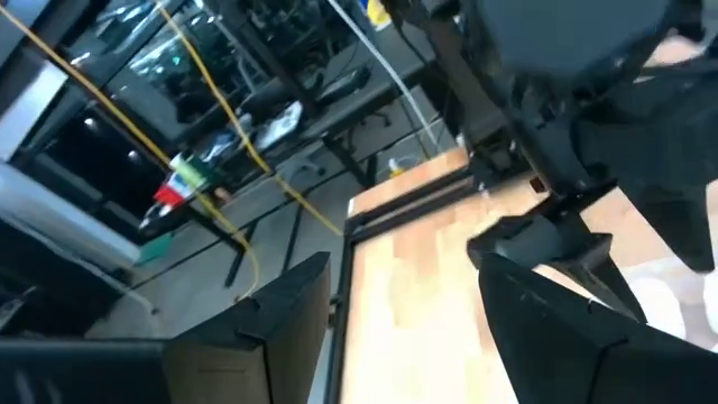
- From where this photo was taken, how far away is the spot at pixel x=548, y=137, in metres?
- It's 0.21 m away.
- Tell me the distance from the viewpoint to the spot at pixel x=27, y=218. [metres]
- 4.02 m from the camera.
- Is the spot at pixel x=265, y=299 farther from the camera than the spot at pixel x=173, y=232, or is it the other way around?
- The spot at pixel x=173, y=232 sits farther back.
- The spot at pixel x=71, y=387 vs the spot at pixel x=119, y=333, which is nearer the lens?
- The spot at pixel x=71, y=387 is nearer the lens.
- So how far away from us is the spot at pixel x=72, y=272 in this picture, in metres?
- The camera is 3.84 m from the spot at pixel x=72, y=272.
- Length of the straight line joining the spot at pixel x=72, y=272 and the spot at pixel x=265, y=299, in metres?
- It comes to 4.92 m.
